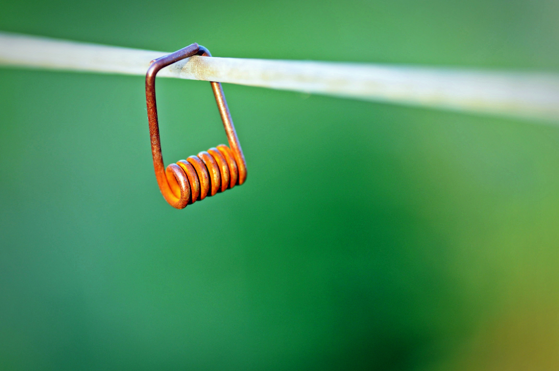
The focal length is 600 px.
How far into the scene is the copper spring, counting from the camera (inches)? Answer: Around 3.7in.
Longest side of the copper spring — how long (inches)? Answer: Around 0.9in.
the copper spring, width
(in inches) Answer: Around 0.5in.
